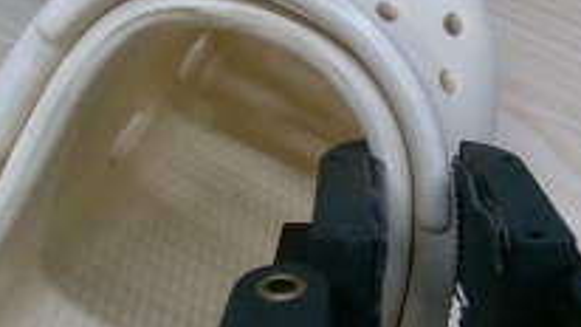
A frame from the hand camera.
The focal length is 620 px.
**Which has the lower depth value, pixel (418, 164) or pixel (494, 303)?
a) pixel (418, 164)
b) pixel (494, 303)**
b)

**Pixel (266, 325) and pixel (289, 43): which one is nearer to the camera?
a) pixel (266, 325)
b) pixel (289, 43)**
a)

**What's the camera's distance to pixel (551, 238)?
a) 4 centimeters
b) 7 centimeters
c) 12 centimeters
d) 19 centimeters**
b)

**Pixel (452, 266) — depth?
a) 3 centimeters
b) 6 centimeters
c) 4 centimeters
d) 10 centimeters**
d)

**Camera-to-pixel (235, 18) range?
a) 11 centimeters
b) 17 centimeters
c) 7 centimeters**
a)

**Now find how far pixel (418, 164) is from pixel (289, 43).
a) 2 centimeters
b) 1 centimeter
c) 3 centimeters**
c)

